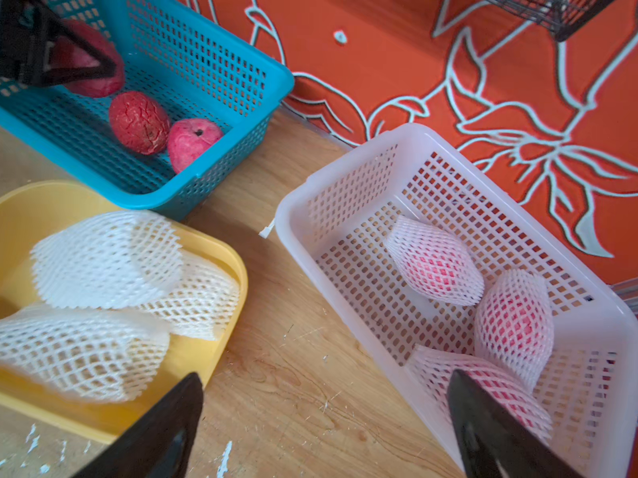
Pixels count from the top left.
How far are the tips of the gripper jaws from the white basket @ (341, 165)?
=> 9.5 inches in a straight line.
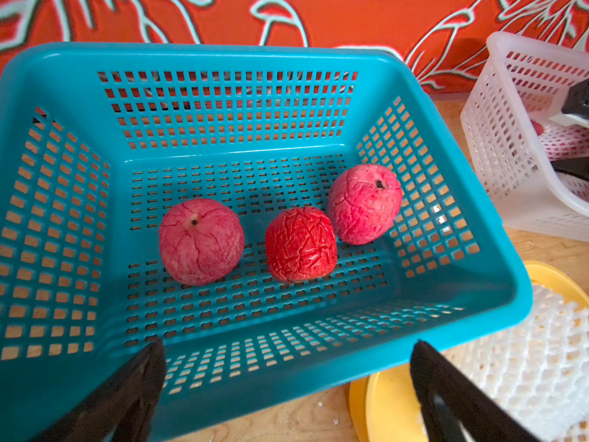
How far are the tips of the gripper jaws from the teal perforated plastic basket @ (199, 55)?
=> 9.3 inches in a straight line.
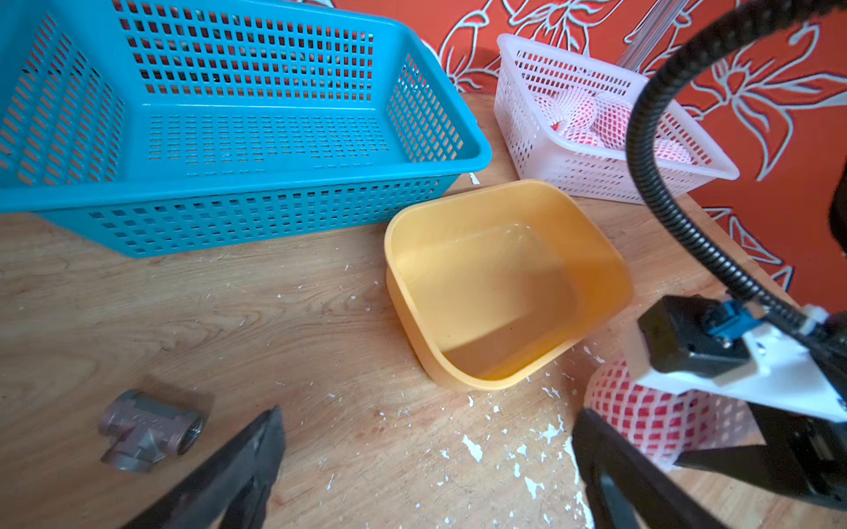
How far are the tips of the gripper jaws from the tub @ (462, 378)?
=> 4.4 inches in a straight line.
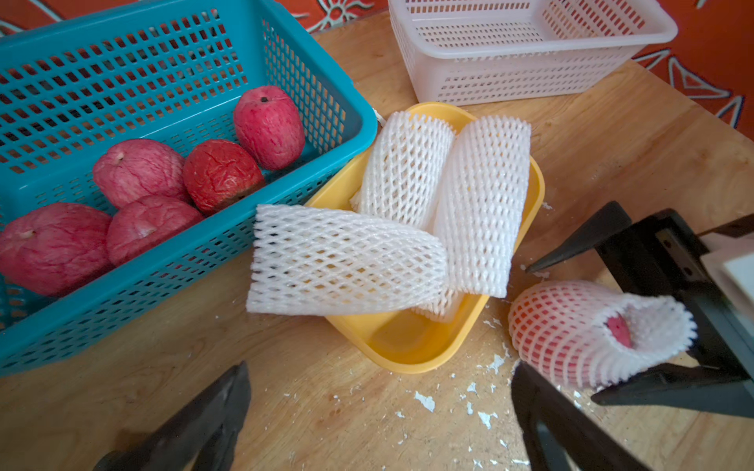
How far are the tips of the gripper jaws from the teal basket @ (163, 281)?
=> 8.1 inches in a straight line.
